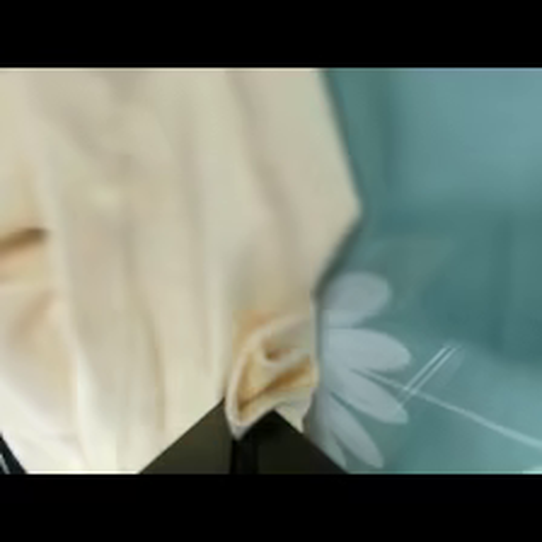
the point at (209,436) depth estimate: 153 mm
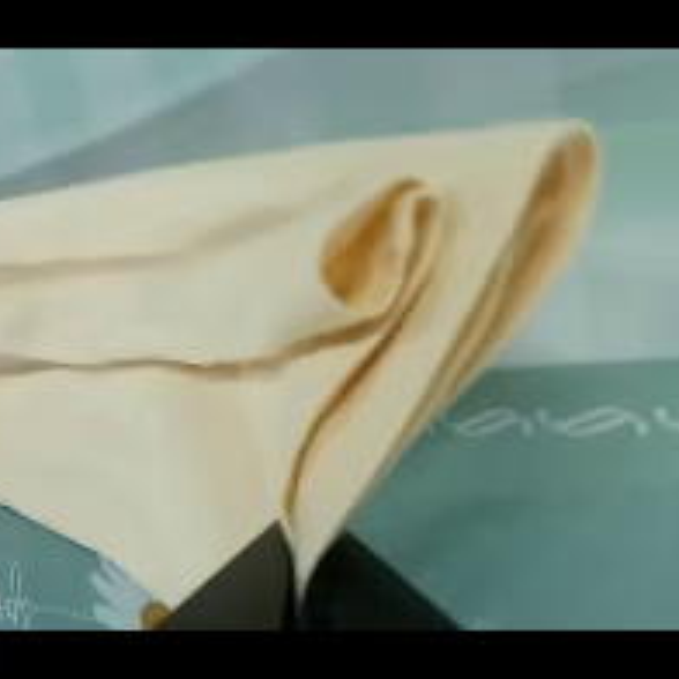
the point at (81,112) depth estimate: 324 mm
